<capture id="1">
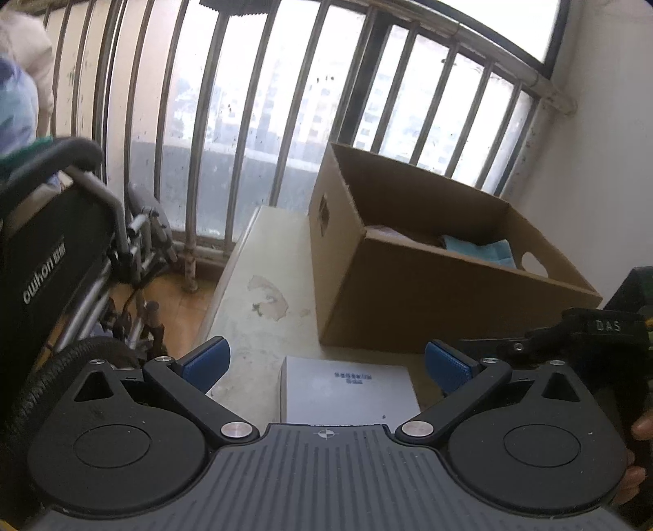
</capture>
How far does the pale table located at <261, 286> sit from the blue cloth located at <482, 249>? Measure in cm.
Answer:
39.6 centimeters or so.
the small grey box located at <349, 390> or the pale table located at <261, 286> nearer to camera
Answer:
The small grey box is the nearer one.
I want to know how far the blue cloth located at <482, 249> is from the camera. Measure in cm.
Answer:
Close to 49.0 centimeters.
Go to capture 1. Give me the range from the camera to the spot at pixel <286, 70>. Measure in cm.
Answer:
66.2 centimeters, roughly.
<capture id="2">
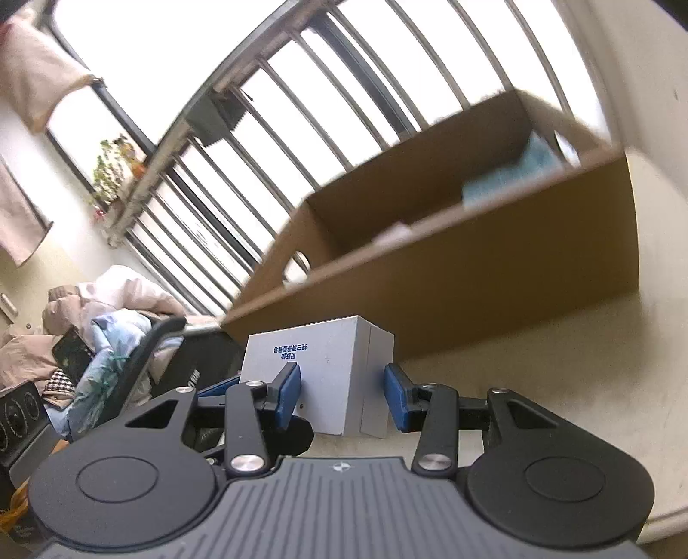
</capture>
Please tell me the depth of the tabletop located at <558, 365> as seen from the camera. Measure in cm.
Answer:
Somewhere near 17.5 centimeters.
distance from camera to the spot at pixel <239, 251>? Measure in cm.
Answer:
It's 111.9 centimeters away.
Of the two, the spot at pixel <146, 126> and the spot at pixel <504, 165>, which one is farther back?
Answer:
That would be the spot at pixel <146, 126>.
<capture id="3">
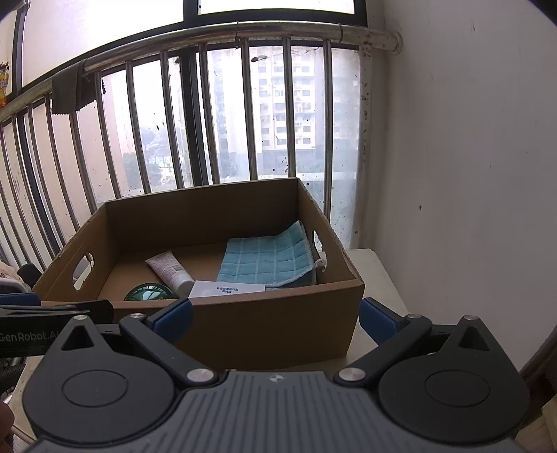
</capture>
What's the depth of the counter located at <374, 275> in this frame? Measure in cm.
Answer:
About 38.0 centimeters.
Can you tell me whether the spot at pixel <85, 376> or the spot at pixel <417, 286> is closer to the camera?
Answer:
The closer one is the spot at pixel <85, 376>.
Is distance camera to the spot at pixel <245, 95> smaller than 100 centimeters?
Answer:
Yes
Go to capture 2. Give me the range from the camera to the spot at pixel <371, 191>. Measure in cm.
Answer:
Estimated at 45.3 centimeters.
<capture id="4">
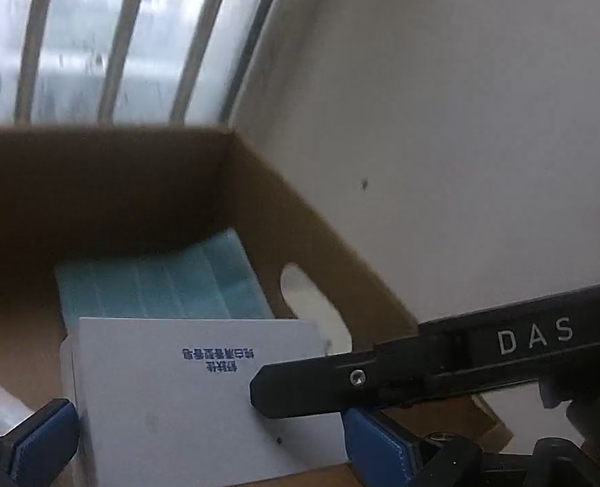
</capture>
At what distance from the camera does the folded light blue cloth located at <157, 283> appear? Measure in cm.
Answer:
Around 35.0 centimeters.
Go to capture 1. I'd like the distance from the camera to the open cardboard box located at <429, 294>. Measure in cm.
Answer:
Maybe 23.4 centimeters.
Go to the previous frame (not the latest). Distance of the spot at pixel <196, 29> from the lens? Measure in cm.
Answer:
Somewhere near 49.0 centimeters.
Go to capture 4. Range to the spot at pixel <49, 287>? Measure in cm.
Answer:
Close to 31.4 centimeters.
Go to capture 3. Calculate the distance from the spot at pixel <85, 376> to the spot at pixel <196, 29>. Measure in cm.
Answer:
About 75.9 centimeters apart.
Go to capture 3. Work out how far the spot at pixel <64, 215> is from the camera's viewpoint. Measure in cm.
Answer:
74.9 centimeters from the camera.
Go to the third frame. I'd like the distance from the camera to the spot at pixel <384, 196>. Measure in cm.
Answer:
Its depth is about 83.0 centimeters.
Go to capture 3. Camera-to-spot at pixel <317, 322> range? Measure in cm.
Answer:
About 21.4 centimeters.
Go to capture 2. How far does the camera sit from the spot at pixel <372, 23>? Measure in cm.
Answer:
The spot at pixel <372, 23> sits about 52.3 centimeters away.
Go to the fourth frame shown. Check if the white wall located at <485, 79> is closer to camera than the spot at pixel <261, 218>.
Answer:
No
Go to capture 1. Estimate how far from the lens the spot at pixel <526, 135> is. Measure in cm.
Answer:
It's about 71.8 centimeters away.
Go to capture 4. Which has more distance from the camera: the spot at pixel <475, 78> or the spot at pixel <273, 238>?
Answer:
The spot at pixel <475, 78> lies farther out.
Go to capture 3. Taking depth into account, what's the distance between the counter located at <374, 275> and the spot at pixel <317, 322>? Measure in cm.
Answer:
Approximately 20.2 centimeters.
